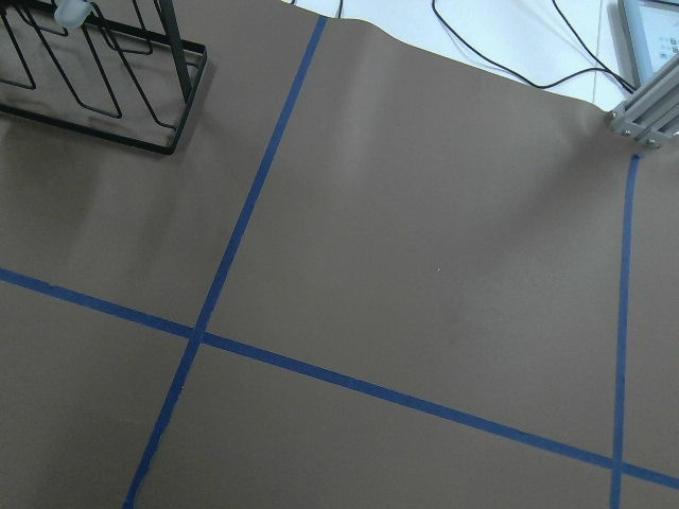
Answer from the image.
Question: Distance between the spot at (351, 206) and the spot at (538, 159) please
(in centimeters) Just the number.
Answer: 22.8

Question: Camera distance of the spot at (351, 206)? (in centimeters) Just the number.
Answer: 50.2

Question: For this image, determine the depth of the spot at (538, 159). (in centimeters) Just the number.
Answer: 55.8

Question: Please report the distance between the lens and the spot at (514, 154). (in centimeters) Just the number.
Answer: 55.6

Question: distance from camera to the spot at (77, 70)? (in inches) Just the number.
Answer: 19.9

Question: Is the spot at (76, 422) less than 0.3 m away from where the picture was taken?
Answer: No

